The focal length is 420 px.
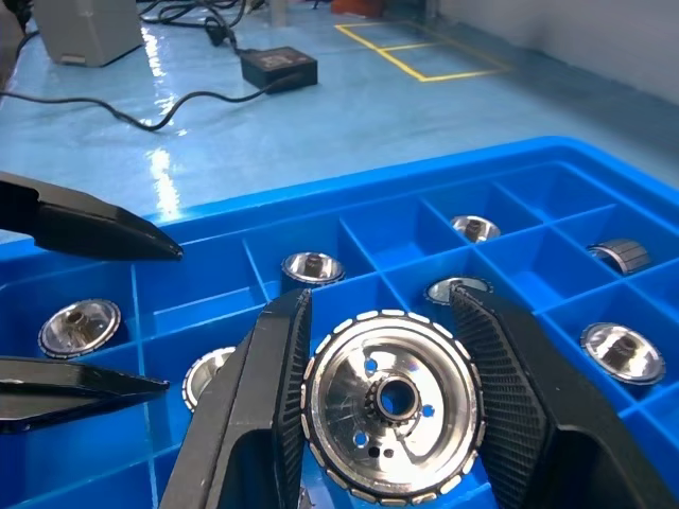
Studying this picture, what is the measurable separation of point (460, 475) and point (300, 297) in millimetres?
46

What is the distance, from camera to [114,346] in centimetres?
18.8

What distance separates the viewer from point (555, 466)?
6.2 centimetres

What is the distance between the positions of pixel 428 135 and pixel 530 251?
0.771 ft

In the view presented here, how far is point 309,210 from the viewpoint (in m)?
0.233

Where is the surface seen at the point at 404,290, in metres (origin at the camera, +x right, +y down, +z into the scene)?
(0.038, 0.020, 0.221)

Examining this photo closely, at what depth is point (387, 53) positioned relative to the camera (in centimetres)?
65.4

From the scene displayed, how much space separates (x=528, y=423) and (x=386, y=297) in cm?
14.2

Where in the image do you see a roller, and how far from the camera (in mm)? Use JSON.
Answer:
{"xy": [392, 402], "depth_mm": 81}

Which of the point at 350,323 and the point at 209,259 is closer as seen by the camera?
the point at 350,323

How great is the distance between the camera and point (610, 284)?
0.203 metres

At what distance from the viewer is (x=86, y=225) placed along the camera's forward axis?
0.487 ft

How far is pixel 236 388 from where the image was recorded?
0.067 m

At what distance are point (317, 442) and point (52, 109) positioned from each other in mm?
524

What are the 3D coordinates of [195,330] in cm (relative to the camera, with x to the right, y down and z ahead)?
(-5.9, 3.3, 18.1)

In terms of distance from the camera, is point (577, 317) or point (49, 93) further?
point (49, 93)

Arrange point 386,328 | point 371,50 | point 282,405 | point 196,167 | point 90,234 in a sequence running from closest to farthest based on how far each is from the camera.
point 282,405
point 386,328
point 90,234
point 196,167
point 371,50

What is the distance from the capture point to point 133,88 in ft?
1.670
